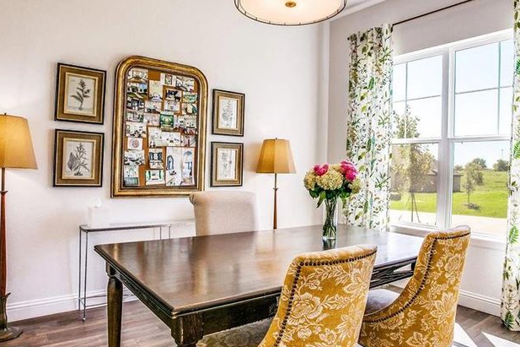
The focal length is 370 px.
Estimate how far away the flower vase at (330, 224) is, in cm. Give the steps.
Edge pixels: (331, 198), (329, 244)
True size ≈ 27.8 cm
Apparent size = √((331 - 329)² + (244 - 198)²) = 46 px
Distance from the camera = focal length × true size / apparent size = 370 × 27.8 / 46 = 223.6 cm
